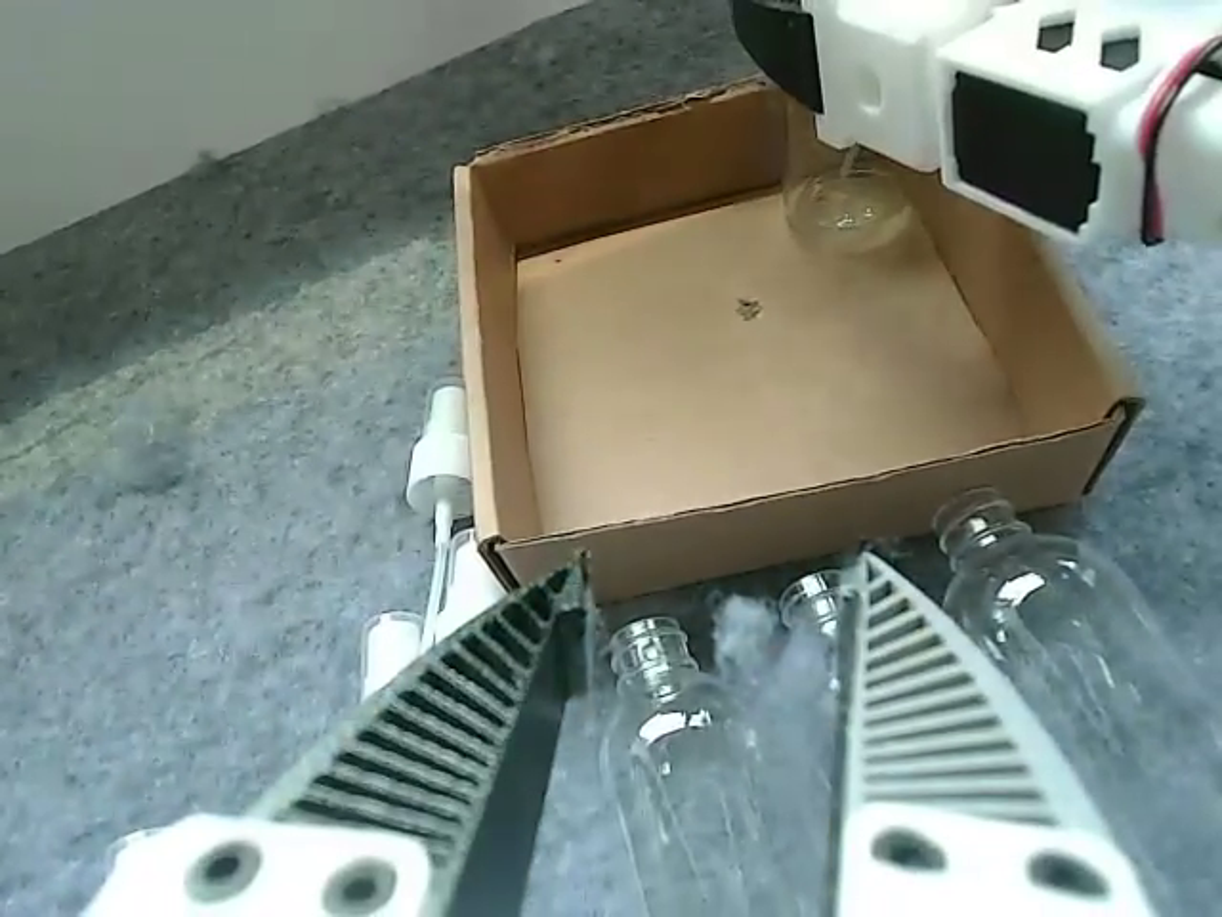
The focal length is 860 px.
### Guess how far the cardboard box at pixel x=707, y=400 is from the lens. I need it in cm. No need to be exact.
Maybe 26 cm.

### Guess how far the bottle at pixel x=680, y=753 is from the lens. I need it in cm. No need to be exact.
Maybe 21 cm.

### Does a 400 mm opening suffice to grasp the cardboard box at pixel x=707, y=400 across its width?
yes

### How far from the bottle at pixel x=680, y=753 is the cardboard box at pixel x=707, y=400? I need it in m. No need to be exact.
About 0.10 m, straight-line.

